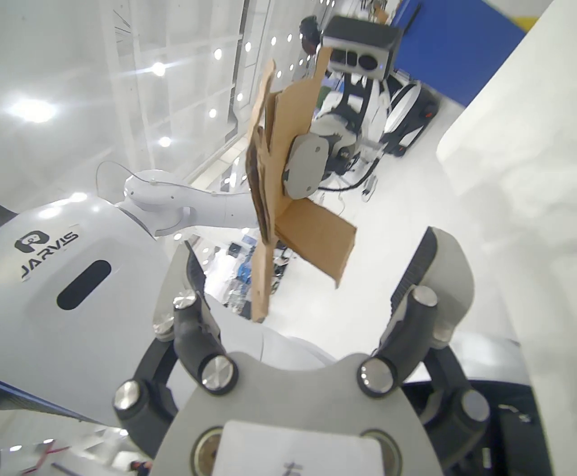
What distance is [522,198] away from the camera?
10.55 inches

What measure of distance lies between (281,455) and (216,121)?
6.361m

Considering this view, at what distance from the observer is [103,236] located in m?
0.274

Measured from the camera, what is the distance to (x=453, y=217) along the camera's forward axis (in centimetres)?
129.2

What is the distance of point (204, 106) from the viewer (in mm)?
4881

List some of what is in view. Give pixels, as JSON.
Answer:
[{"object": "carton", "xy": [279, 180]}]

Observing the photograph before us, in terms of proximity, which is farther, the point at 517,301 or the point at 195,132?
the point at 195,132

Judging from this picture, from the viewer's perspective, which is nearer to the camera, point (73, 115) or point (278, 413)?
point (278, 413)

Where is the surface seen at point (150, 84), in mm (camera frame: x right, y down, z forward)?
(-2642, -2588, 3626)

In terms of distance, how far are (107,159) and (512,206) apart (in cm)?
500.7

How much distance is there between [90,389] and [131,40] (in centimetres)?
483.1

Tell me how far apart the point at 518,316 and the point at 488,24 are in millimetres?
1350

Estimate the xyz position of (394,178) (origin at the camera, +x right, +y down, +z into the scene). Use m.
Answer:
(1.023, -0.525, 2.267)

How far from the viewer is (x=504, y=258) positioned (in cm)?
26.0

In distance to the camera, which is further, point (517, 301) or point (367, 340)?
point (367, 340)

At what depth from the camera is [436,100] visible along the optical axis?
2100mm

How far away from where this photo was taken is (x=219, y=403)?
51 mm

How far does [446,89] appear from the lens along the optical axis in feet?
3.735
